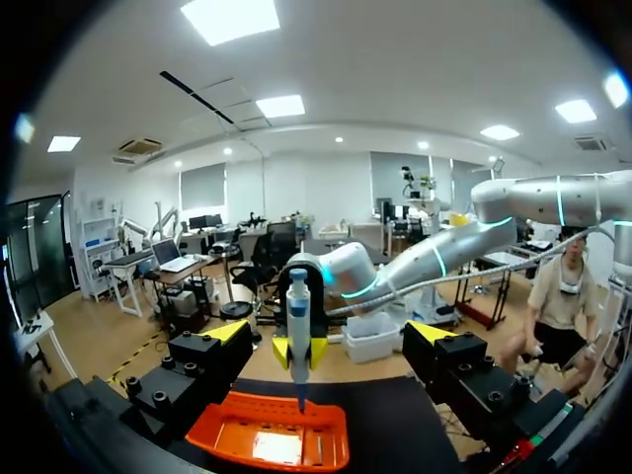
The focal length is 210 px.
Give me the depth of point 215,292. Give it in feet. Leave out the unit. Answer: 9.0
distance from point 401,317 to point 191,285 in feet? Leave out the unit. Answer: 8.2
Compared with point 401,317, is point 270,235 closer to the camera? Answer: no
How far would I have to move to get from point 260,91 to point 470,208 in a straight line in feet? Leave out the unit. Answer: 16.9
